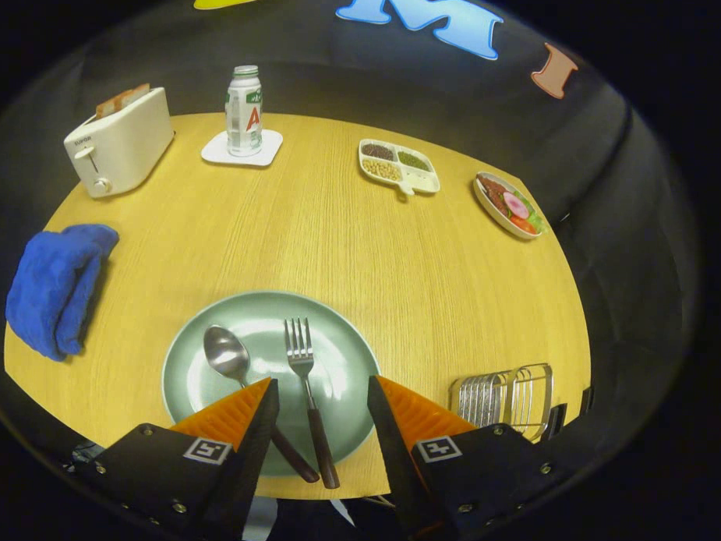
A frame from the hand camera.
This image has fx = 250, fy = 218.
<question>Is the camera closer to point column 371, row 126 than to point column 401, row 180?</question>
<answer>No.</answer>
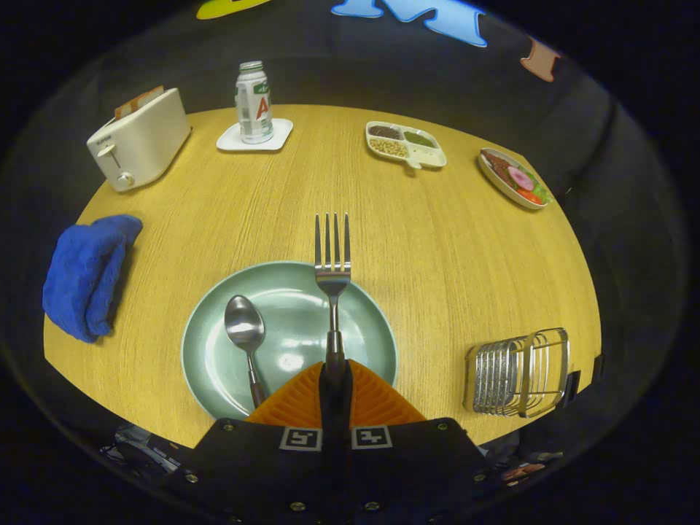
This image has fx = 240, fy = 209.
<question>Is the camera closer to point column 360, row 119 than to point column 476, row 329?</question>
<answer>No.</answer>
